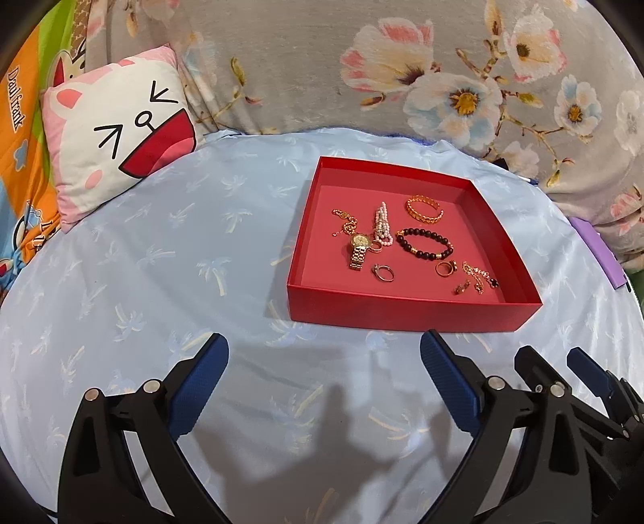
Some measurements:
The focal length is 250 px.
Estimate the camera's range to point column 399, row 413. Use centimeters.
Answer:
15.3 cm
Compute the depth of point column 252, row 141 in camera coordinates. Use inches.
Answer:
17.5 in
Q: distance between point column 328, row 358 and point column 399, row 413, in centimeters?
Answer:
7.1 cm
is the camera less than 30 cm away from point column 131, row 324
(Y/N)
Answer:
Y
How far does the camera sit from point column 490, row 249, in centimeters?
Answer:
27.1 cm
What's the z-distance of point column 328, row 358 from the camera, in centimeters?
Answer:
18.5 cm
